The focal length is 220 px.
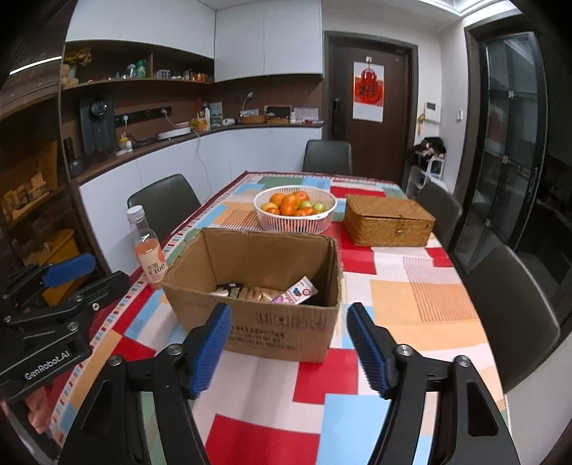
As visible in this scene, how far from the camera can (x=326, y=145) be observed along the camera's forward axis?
162.0cm

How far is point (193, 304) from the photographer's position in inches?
10.27

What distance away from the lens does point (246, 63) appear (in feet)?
4.75

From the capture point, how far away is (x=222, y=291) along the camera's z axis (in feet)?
1.35

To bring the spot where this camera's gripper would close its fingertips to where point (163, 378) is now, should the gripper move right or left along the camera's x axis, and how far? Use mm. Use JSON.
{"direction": "left", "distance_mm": 41}

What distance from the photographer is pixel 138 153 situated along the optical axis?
91.0cm

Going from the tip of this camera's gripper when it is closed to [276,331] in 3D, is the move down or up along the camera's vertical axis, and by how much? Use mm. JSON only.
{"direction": "down", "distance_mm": 69}

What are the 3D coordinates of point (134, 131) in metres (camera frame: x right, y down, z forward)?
(-1.158, -0.860, 1.177)

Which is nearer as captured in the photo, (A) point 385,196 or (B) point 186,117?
(A) point 385,196

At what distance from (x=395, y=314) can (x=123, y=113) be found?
1.88m

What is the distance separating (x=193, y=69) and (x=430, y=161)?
250.1cm

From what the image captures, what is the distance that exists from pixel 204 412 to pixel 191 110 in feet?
8.01

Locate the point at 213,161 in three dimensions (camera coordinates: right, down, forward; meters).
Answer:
(-0.648, -0.732, 1.714)

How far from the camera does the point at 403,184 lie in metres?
2.13

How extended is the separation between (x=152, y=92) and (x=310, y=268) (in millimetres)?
1914

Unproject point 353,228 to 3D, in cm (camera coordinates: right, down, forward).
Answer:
(18.0, -5.0, 59.6)

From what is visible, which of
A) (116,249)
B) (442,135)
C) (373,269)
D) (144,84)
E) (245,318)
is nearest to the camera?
(245,318)

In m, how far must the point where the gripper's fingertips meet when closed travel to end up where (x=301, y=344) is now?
0.17

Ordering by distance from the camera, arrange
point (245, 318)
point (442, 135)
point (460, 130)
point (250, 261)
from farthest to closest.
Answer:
point (442, 135) → point (460, 130) → point (250, 261) → point (245, 318)

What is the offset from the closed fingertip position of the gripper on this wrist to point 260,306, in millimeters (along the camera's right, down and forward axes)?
(-33, 29, 108)

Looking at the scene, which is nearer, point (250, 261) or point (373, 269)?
point (250, 261)

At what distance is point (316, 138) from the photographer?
178.3 centimetres

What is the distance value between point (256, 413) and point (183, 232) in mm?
560

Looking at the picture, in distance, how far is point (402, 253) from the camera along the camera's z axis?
55.4cm

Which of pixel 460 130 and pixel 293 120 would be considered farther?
pixel 293 120

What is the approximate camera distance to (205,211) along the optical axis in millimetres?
774

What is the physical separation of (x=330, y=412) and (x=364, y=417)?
0.05m
